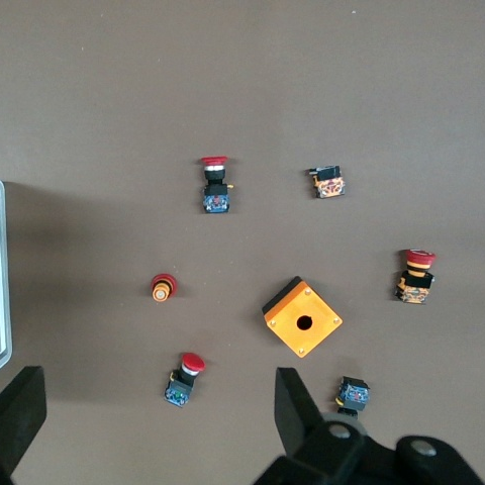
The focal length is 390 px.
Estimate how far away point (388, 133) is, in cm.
54.7
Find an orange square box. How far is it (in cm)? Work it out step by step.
Pixel: (298, 315)
Opposite edges: (277, 294), (322, 340)
Size in the image = sqrt((322 - 277)**2 + (340 - 294)**2) = 64 px
Physical size ~ 8.8 cm
Depth = focal length * physical size / size in the image = 390 * 8.8 / 64 = 53.6 cm
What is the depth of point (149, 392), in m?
0.633
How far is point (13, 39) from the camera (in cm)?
54.9
